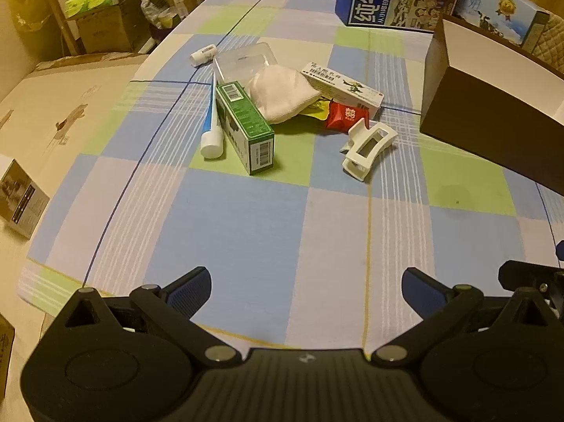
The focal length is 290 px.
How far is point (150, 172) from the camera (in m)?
0.328
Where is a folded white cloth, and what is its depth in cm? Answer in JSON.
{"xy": [281, 93], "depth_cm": 35.1}
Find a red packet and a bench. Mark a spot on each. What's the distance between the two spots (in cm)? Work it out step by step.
Red packet: at (345, 117), depth ≈ 37.4 cm
Bench: at (243, 232), depth ≈ 29.7 cm
Gap across the image ≈ 18.4 cm
Depth gap = 37.4 - 29.7 = 7.7 cm
Straight-line distance = √(gap across the image² + depth gap²) = √(18.4² + 7.7²) = 19.9 cm
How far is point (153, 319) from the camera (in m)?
0.070
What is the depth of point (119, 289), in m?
0.247
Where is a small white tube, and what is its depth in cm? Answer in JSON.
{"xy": [202, 55], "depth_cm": 43.9}
